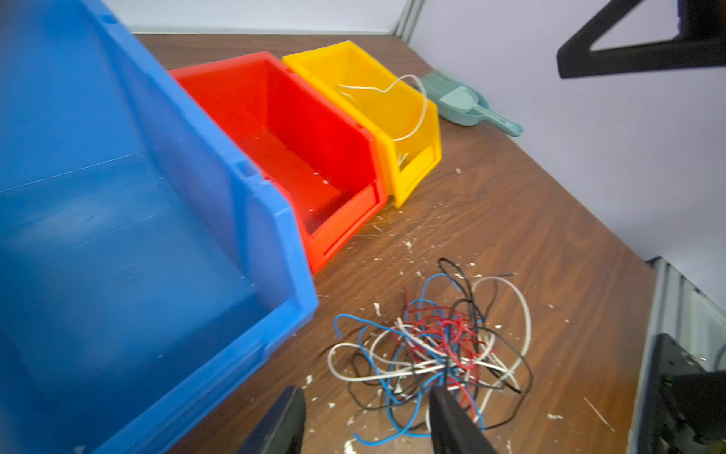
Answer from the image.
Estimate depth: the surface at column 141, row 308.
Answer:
Approx. 18.4 cm
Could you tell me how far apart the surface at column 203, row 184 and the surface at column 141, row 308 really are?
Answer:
Approx. 9.6 cm
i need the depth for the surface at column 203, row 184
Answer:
Approx. 17.7 cm
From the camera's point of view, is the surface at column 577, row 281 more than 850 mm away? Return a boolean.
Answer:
False
